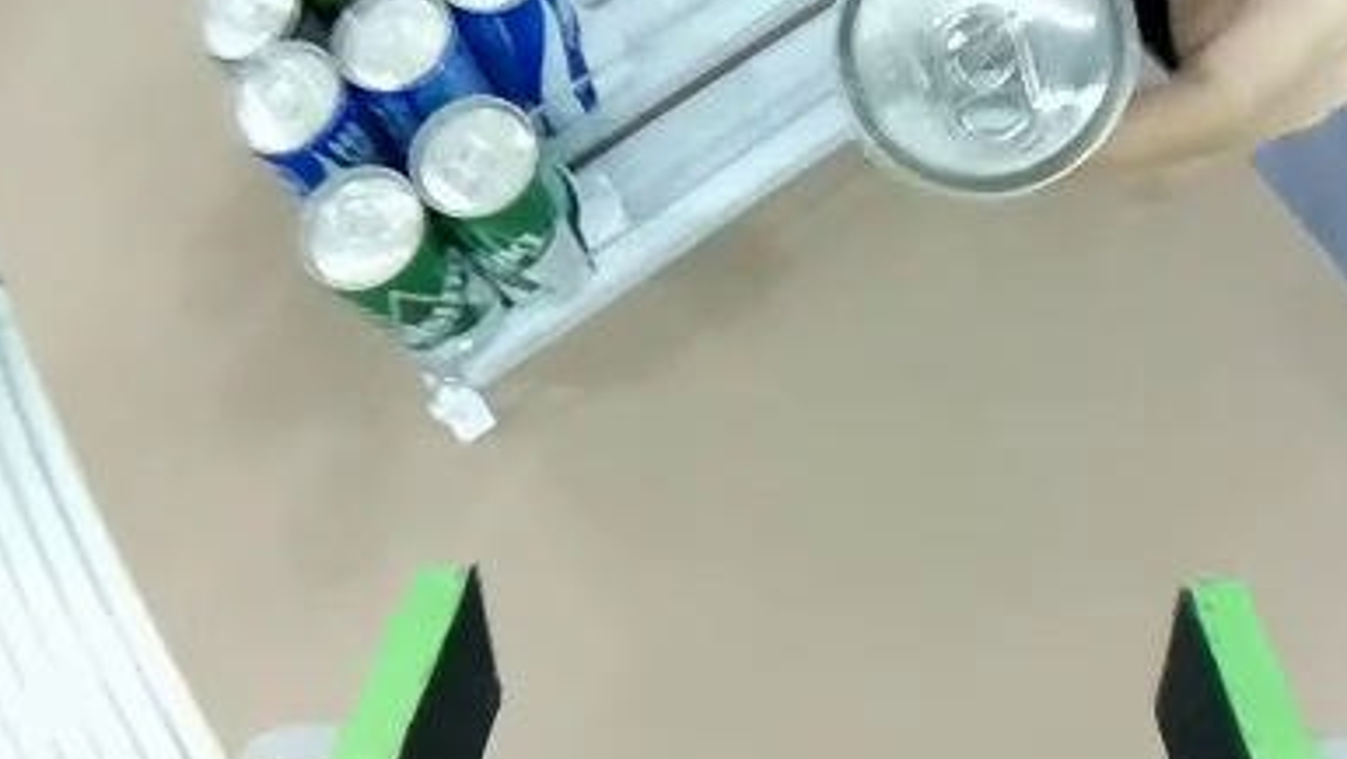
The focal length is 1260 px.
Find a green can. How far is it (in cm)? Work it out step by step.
Pixel: (484, 173)
Opposite edges: (451, 233), (559, 169)
Span in the image = sqrt((559 - 451)^2 + (233 - 169)^2) = 126 px
Real span: about 5.1 cm
Depth = focal length * real span / span in the image = 1260 * 5.1 / 126 = 51.0 cm
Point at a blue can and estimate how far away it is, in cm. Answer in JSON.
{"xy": [299, 120], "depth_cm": 49.2}
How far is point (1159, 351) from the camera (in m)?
0.589
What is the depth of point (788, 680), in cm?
54.7
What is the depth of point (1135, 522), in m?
0.562
